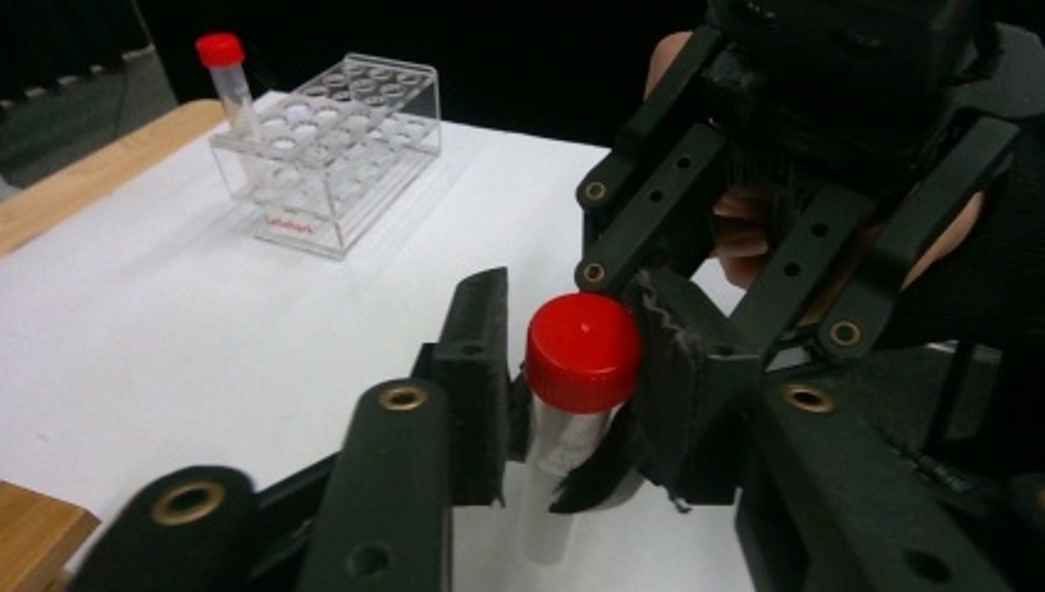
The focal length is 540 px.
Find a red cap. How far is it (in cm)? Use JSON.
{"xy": [582, 339], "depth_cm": 9.0}
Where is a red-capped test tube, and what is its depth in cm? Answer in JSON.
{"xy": [220, 48], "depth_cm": 28.7}
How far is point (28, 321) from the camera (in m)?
0.306
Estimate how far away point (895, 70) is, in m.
0.097
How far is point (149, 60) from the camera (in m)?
2.119
